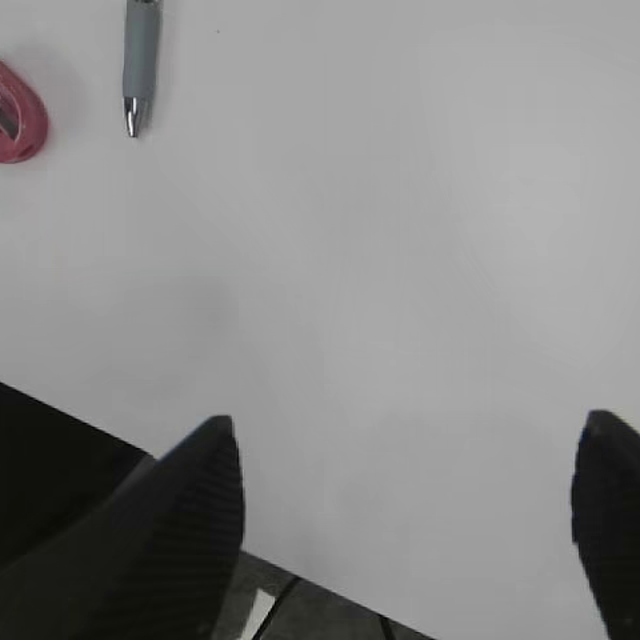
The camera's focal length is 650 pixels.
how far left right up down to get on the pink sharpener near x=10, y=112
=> left by 6.1 in, up by 1.2 in
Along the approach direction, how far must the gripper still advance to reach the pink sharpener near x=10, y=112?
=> about 6.9 in
